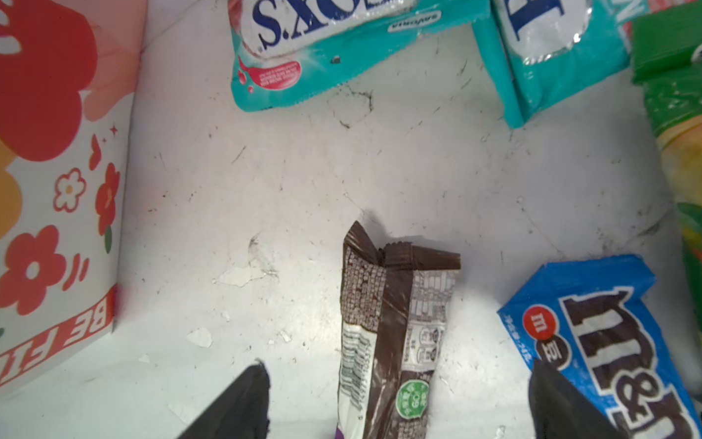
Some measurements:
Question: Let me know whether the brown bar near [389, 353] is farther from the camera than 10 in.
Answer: No

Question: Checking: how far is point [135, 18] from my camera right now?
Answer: Around 8.1 in

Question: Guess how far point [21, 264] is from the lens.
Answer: Around 6.6 in

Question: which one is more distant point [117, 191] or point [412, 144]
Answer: Point [117, 191]

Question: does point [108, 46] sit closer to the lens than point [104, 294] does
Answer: Yes

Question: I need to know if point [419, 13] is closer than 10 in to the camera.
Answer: Yes

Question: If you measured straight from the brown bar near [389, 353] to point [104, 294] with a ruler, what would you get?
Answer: Around 7.0 in

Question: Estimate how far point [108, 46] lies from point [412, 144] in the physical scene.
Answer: Around 6.6 in

